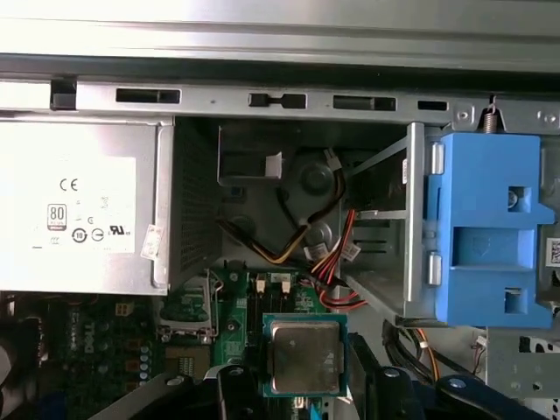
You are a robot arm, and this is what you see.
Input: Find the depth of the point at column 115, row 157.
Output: It's 15.4 cm away.
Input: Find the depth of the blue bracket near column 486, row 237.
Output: It's 15.1 cm away.
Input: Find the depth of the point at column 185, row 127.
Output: It's 17.3 cm away.
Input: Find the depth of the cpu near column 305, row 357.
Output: It's 15.2 cm away.
